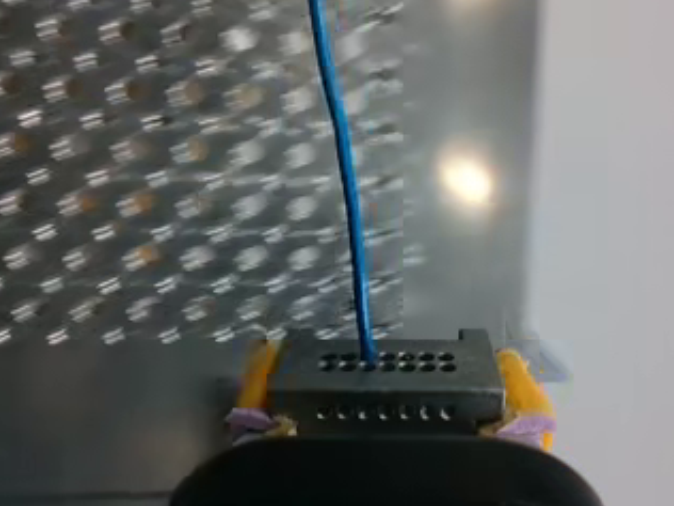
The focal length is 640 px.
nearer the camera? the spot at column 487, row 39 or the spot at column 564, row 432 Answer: spot at column 487, row 39
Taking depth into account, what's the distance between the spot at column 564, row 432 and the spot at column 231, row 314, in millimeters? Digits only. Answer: 156
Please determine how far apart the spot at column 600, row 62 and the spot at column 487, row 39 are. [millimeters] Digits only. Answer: 48
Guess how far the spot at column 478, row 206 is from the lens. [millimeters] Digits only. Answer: 254
